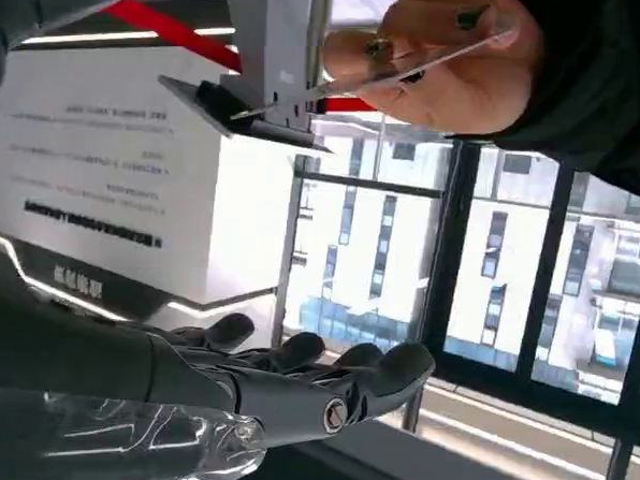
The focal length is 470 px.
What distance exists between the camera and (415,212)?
378.7 cm

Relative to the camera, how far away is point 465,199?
3426mm

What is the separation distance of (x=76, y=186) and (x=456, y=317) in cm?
331.4

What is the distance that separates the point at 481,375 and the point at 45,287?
12.248 ft

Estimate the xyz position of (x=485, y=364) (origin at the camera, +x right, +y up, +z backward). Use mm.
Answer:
(1190, -898, -3387)

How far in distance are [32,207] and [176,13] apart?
2256 millimetres

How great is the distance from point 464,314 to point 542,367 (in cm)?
61.4

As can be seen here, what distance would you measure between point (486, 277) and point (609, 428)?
46.36 inches

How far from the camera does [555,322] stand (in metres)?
3.17

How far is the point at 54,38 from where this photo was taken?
4174 mm

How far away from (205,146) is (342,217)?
1345 mm

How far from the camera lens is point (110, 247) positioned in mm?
3727

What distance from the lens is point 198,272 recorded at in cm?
334.6

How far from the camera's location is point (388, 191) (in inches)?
153.42

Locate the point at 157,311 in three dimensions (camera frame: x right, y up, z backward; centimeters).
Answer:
(-124.9, -55.3, -350.9)

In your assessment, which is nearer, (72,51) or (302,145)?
(302,145)

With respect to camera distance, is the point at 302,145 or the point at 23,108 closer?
the point at 302,145

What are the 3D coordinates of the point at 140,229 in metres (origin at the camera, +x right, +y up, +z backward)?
(-1.414, 0.084, -3.587)

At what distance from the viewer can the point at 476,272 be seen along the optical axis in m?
3.46

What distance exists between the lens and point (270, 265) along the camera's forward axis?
13.074 feet

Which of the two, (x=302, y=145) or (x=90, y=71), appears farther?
(x=90, y=71)
